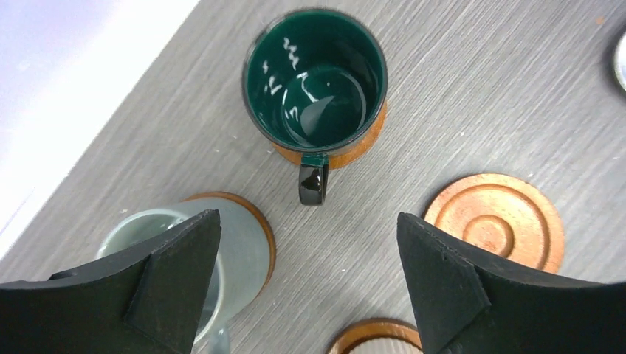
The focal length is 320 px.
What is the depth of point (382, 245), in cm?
27.6
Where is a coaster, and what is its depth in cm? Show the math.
Location: (492, 210)
Edges: (443, 190), (564, 240)
Span in the image = √((564 − 443)² + (240 − 190)²) = 131 px
True span ≈ 10.0 cm
Distance = focal length × true span ÷ span in the image = 320 × 10.0 ÷ 131 = 24.4 cm
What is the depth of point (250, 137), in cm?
29.2
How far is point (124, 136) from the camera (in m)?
0.307
